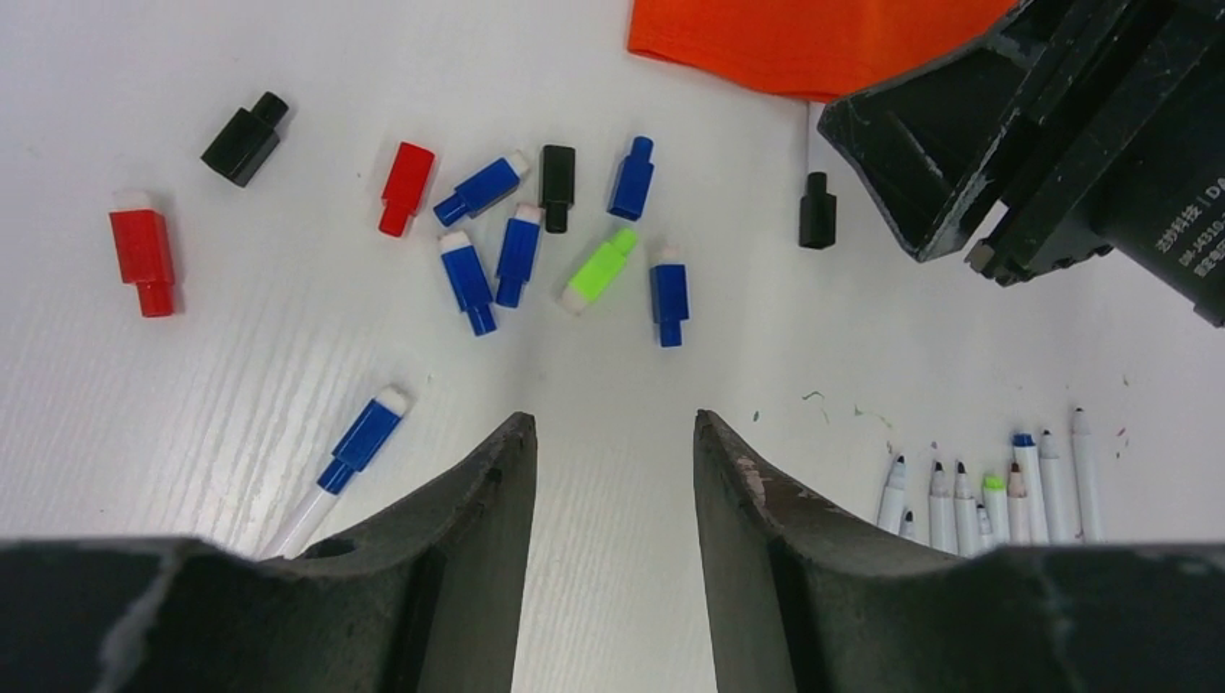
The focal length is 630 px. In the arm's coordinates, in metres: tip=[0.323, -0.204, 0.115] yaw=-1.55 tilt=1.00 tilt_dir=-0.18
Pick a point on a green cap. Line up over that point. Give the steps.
Green cap: at (597, 273)
Going straight down, the gripper lands at: (538, 417)
Error right in the image ≈ 0.021 m
Error up in the image ≈ 0.057 m
Image right, in the arm's axes = (cos(yaw), sin(yaw)) = (cos(-1.55), sin(-1.55)) = (0.021, -1.000)
Image up, in the arm's axes = (-sin(yaw), cos(yaw)) = (1.000, 0.021)
Move = error right × image right + error up × image up = 0.021 × (0.021, -1.000) + 0.057 × (1.000, 0.021) = (0.057, -0.020) m
New position = tip + move = (0.323, -0.204) + (0.057, -0.020) = (0.380, -0.224) m
Distance to move = √(0.057² + (-0.020)²) = 0.060 m
Lined up to begin with (within 0.02 m)? 0.060 ≥ 0.02, so no
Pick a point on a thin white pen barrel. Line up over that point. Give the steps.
Thin white pen barrel: at (304, 520)
Going straight down, the gripper lands at: (538, 417)
Error right in the image ≈ -0.083 m
Error up in the image ≈ -0.034 m
Image right, in the arm's axes = (cos(yaw), sin(yaw)) = (cos(-1.55), sin(-1.55)) = (0.021, -1.000)
Image up, in the arm's axes = (-sin(yaw), cos(yaw)) = (1.000, 0.021)
Move = error right × image right + error up × image up = -0.083 × (0.021, -1.000) + (-0.034) × (1.000, 0.021) = (-0.036, 0.082) m
New position = tip + move = (0.323, -0.204) + (-0.036, 0.082) = (0.287, -0.122) m
Distance to move = √((-0.036)² + 0.082²) = 0.090 m
Lined up to begin with (within 0.02 m)? 0.090 ≥ 0.02, so no
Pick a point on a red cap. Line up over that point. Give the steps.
Red cap: at (415, 159)
Going straight down, the gripper lands at: (538, 417)
Error right in the image ≈ -0.048 m
Error up in the image ≈ 0.096 m
Image right, in the arm's axes = (cos(yaw), sin(yaw)) = (cos(-1.55), sin(-1.55)) = (0.021, -1.000)
Image up, in the arm's axes = (-sin(yaw), cos(yaw)) = (1.000, 0.021)
Move = error right × image right + error up × image up = -0.048 × (0.021, -1.000) + 0.096 × (1.000, 0.021) = (0.095, 0.050) m
New position = tip + move = (0.323, -0.204) + (0.095, 0.050) = (0.418, -0.154) m
Distance to move = √(0.095² + 0.050²) = 0.107 m
Lined up to begin with (within 0.02 m)? 0.107 ≥ 0.02, so no
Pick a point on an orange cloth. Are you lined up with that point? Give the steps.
Orange cloth: at (809, 49)
Going straight down, the gripper lands at: (538, 417)
Error right in the image ≈ 0.119 m
Error up in the image ≈ 0.164 m
Image right, in the arm's axes = (cos(yaw), sin(yaw)) = (cos(-1.55), sin(-1.55)) = (0.021, -1.000)
Image up, in the arm's axes = (-sin(yaw), cos(yaw)) = (1.000, 0.021)
Move = error right × image right + error up × image up = 0.119 × (0.021, -1.000) + 0.164 × (1.000, 0.021) = (0.166, -0.116) m
New position = tip + move = (0.323, -0.204) + (0.166, -0.116) = (0.489, -0.320) m
Distance to move = √(0.166² + (-0.116)²) = 0.203 m
Lined up (within 0.02 m)? 0.203 ≥ 0.02, so no
